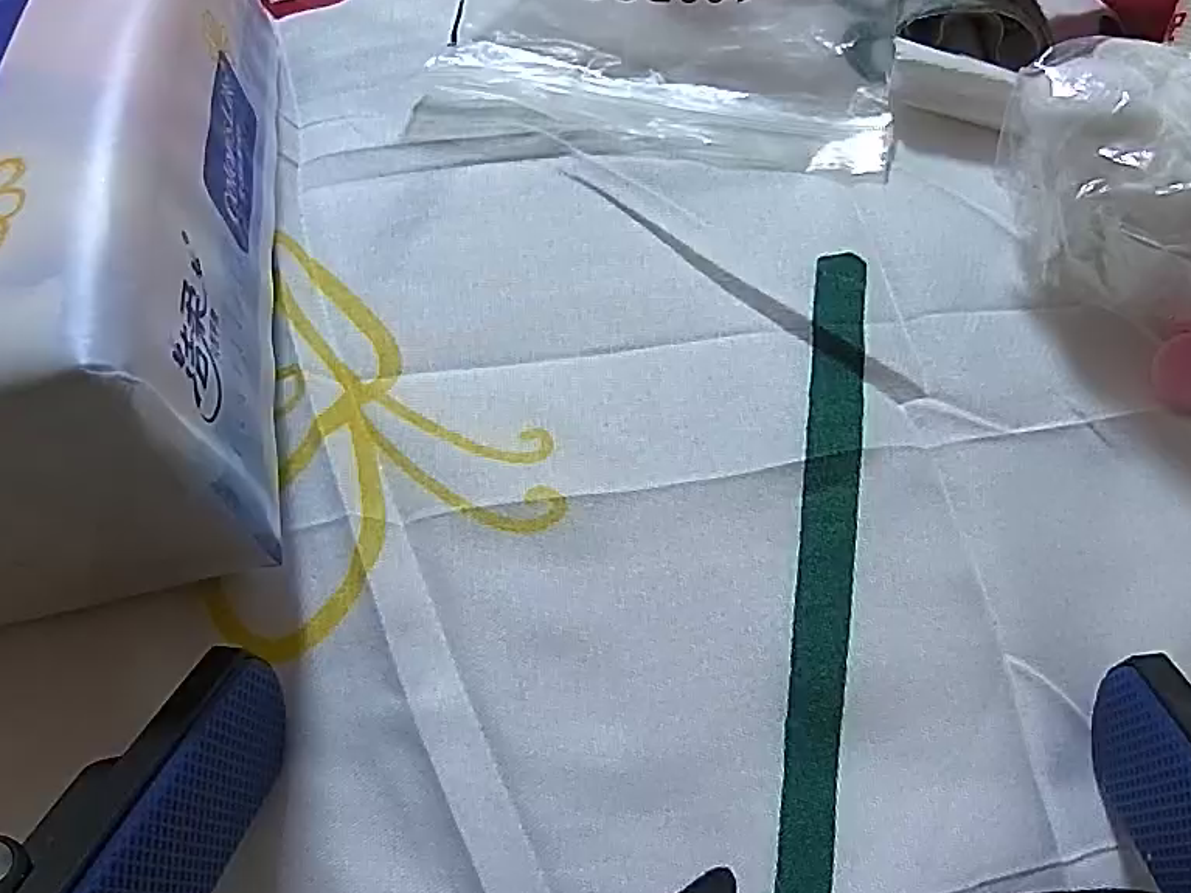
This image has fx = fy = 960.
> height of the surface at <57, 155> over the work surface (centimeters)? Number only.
4.9
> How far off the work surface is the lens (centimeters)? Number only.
11.2
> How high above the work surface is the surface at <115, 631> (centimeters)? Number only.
0.0
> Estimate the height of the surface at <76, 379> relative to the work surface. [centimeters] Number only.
4.6
